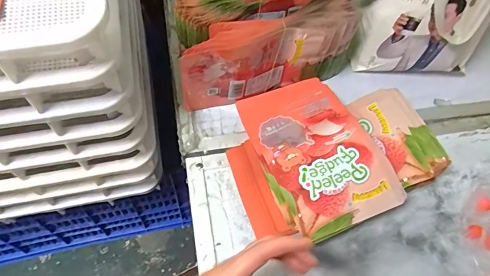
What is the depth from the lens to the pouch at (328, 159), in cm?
57.5
